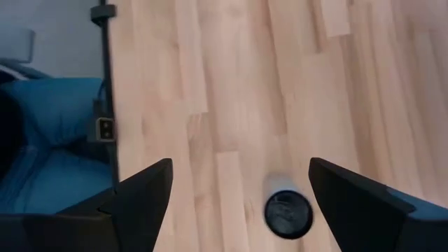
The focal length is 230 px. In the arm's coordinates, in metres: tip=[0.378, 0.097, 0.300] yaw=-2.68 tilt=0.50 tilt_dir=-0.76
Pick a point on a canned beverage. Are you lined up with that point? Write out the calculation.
Canned beverage: pixel (287, 214)
Spot straight below the gripper: (258, 155)
Error right in the picture ≈ 0.035 m
Error up in the picture ≈ -0.062 m
Picture right, in the arm's axes = (cos(yaw), sin(yaw)) = (cos(-2.68), sin(-2.68)) = (-0.895, -0.445)
Picture up, in the arm's axes = (-sin(yaw), cos(yaw)) = (0.445, -0.895)
Move = error right × picture right + error up × picture up = 0.035 × (-0.895, -0.445) + (-0.062) × (0.445, -0.895) = (-0.059, 0.040) m
Goal = tip + move = (0.378, 0.097) + (-0.059, 0.040) = (0.319, 0.137) m
Length of the move = √((-0.059)² + 0.040²) = 0.071 m
Lined up (within 0.02 m)? 0.071 ≥ 0.02, so no
